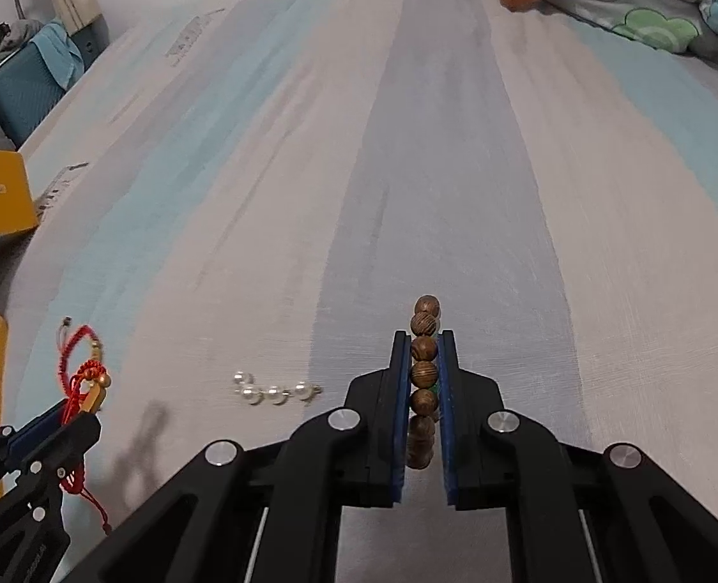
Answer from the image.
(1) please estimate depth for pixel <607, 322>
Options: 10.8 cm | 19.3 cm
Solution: 19.3 cm
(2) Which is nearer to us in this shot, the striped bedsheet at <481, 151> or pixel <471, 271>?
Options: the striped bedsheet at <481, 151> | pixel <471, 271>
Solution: pixel <471, 271>
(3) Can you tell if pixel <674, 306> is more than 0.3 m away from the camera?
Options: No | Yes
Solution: No
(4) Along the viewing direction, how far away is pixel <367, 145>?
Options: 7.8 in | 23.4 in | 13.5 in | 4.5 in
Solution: 13.5 in
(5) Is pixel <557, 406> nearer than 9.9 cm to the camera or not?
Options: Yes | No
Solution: No
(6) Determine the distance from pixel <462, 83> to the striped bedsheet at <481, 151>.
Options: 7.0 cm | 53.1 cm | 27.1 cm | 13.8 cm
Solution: 13.8 cm
